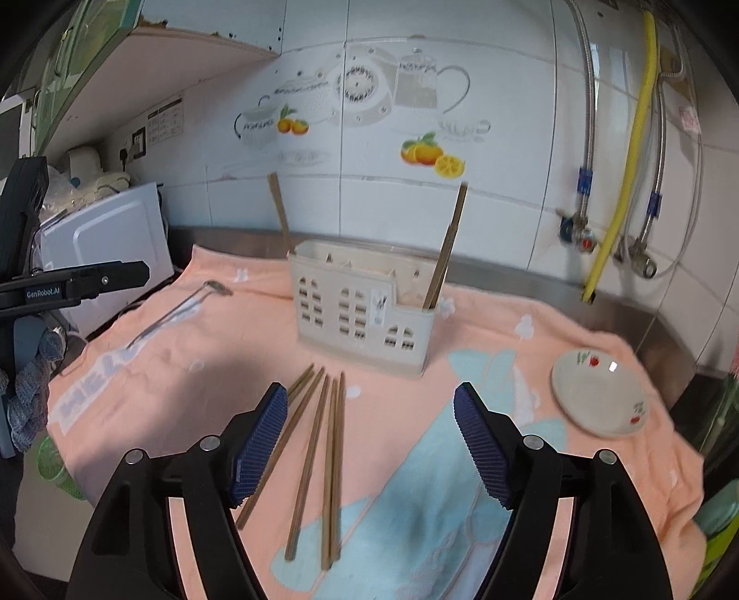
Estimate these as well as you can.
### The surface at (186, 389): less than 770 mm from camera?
Yes.

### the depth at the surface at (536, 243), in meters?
0.391 m.

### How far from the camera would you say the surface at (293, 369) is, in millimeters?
378 mm.

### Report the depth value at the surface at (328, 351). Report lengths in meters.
0.400 m.

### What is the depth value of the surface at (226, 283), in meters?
0.559 m.

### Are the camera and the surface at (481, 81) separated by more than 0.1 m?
Yes.

